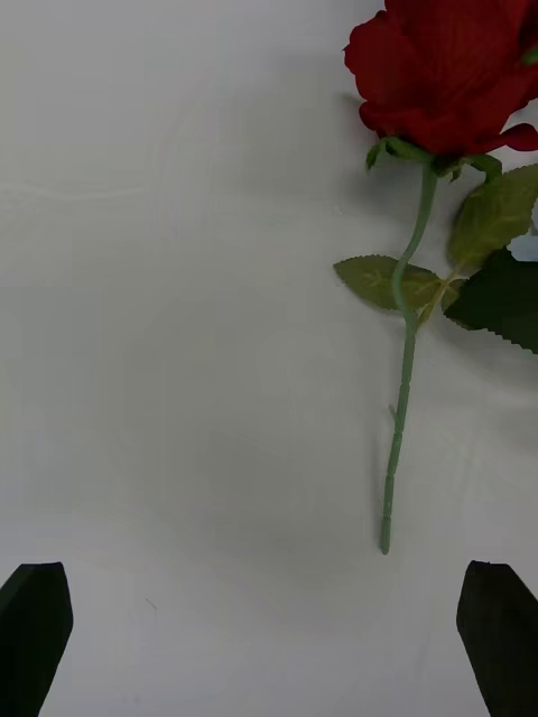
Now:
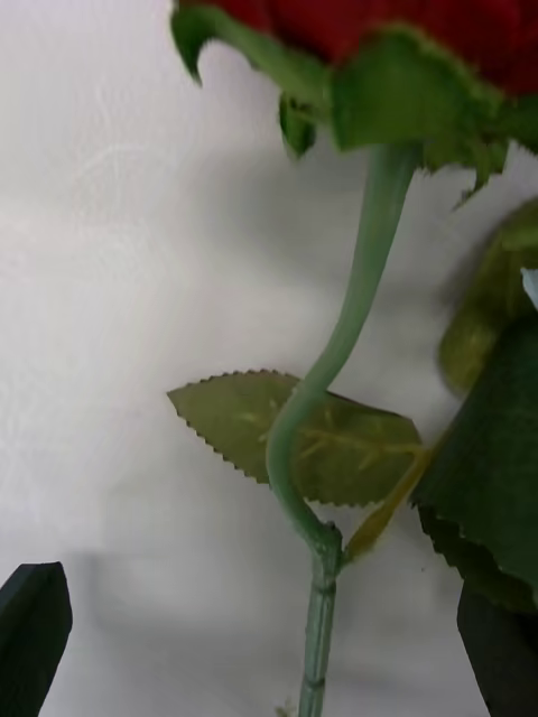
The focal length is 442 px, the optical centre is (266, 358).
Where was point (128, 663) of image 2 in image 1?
[307, 409]
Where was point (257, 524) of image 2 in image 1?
[362, 333]
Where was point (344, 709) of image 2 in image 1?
[404, 420]
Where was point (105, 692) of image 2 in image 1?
[297, 425]
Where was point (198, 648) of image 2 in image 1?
[338, 397]
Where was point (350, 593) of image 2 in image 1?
[404, 361]
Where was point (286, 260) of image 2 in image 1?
[369, 211]
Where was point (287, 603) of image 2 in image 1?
[377, 370]
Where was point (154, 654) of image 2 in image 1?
[318, 403]
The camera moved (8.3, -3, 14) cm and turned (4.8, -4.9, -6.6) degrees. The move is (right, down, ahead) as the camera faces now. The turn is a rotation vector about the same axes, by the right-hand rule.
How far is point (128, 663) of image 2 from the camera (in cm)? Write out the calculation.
Match in image 1: (307, 409)
Lens distortion: too large to triangulate
Depth ≈ 12.5 cm
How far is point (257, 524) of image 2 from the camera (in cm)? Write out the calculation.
Match in image 1: (362, 333)
Lens distortion: small
With the camera's turn undone = (362, 333) rotated by (-4.8, 4.9, 6.6) degrees = (403, 384)
Shift in x = 403 − 257 = 146 px
Pixels from centre = 403 − 266 = 137 px
Depth = (focal length × move right − pixels from centre × move ahead) ÷ shift = (442 × 8.3 − 137 × 14) ÷ 146 = (3668.6 − 1918) ÷ 146 = 1750.6 ÷ 146 = 12.0 cm
